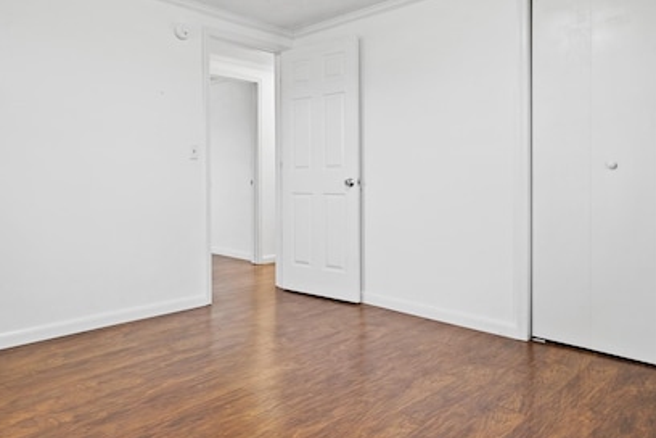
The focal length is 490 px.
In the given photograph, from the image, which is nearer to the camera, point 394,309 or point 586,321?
point 586,321

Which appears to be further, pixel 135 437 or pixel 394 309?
pixel 394 309

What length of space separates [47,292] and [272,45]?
2.78m

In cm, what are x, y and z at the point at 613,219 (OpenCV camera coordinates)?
(162, -1, 298)

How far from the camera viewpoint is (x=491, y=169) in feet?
11.1

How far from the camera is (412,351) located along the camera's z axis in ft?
9.94

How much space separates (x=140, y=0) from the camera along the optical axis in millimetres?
3393

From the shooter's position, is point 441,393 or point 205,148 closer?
point 441,393

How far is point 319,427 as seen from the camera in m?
2.08

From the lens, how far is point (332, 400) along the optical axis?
92.0 inches

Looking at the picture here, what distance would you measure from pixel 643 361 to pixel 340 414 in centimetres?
183

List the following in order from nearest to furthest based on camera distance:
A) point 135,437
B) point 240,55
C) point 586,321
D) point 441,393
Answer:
point 135,437 → point 441,393 → point 586,321 → point 240,55

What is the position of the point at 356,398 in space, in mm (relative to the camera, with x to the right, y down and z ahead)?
(119, 826, 2362)

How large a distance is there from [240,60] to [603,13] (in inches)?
150

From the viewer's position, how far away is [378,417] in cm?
219

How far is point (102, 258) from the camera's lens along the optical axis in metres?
3.29

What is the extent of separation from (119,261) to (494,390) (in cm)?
250

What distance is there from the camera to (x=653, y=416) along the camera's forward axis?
7.55ft

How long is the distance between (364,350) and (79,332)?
186 cm

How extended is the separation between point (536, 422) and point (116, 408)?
5.93 feet

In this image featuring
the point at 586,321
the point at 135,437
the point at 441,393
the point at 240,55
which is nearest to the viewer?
the point at 135,437

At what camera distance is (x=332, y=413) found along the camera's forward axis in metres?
2.21

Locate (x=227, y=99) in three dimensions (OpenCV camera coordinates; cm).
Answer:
(-137, -162, 641)
